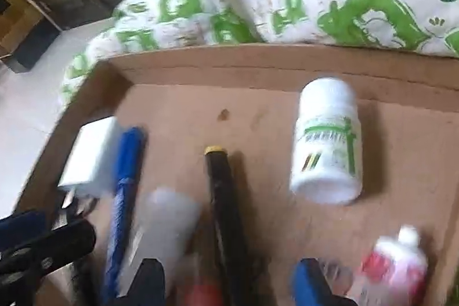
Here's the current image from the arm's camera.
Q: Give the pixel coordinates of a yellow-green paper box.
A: Yellow-green paper box not found
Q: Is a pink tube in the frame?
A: Yes
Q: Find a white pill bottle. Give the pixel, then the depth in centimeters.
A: (x=327, y=144), 16.5cm
